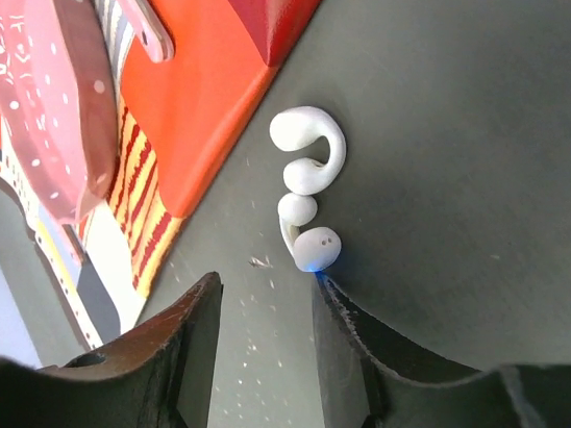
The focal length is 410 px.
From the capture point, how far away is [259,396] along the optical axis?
0.204m

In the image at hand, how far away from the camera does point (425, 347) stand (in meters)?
0.124

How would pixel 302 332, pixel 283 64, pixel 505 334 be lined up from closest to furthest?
pixel 505 334 < pixel 283 64 < pixel 302 332

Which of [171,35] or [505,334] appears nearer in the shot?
[505,334]

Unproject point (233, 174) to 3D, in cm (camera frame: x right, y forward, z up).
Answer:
(-2.2, 17.1, 1.6)

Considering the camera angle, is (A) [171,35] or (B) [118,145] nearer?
(A) [171,35]

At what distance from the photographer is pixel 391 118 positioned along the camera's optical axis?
0.113 meters

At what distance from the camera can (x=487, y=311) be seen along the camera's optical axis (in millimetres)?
108

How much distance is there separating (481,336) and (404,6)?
0.089 meters

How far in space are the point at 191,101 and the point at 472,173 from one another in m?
0.111

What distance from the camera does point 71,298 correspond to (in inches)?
17.18

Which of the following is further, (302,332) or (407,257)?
(302,332)

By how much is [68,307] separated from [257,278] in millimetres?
380

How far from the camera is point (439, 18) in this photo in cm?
9.8

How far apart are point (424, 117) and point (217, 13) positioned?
0.272 feet

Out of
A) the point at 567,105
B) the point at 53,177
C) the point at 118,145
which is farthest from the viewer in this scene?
the point at 53,177

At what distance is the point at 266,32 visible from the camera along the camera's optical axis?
12.4 centimetres

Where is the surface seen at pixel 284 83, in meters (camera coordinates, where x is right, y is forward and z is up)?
(0.000, 0.138, 0.043)

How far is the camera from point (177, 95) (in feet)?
0.569

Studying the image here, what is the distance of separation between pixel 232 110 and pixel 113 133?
0.382 feet

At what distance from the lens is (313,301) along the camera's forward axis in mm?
143

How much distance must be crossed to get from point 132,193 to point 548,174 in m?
0.205

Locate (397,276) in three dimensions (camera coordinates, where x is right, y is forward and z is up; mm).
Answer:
(34, 125, -19)
